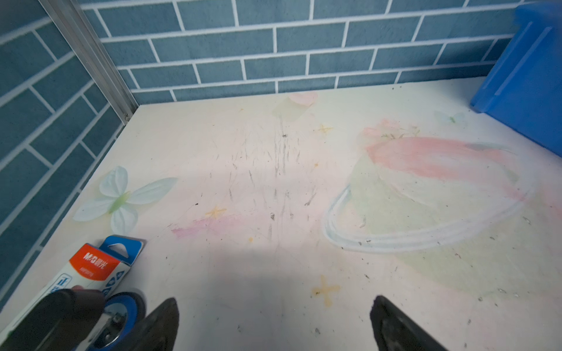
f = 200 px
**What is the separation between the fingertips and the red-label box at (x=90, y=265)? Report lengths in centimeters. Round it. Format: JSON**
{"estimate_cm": 19}

